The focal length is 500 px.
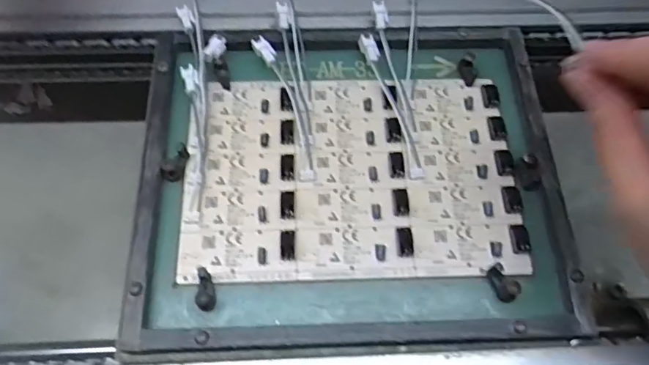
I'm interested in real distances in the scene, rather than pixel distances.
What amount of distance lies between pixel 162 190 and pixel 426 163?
0.156 metres

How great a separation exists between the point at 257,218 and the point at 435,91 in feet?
0.463

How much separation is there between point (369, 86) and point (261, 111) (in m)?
0.071

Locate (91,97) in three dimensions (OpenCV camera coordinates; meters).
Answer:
(-0.205, -0.074, 0.440)

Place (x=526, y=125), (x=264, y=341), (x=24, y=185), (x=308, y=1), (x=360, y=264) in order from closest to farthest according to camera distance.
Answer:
(x=264, y=341), (x=360, y=264), (x=526, y=125), (x=308, y=1), (x=24, y=185)

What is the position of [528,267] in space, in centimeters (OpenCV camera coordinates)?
(11.3, 4.7, 27.6)

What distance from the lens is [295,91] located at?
0.316 m

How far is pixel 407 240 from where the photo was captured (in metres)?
0.282

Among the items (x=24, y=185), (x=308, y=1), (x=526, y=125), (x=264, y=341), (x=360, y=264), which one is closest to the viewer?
(x=264, y=341)

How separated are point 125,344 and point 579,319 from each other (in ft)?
0.752

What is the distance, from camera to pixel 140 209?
27.5 centimetres

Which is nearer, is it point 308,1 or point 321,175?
point 321,175

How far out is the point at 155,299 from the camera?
26.4 centimetres

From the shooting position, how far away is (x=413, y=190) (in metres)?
0.293

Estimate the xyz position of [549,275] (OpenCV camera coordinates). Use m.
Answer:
(0.122, 0.050, 0.271)

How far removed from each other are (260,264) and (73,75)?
217mm

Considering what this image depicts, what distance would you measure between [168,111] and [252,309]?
0.133m

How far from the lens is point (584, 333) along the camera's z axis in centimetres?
25.3

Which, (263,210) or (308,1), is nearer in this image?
(263,210)

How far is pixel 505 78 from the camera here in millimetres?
326

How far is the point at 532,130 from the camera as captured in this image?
303 mm

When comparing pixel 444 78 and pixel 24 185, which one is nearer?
pixel 444 78

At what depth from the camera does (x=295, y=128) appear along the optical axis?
30.7 cm
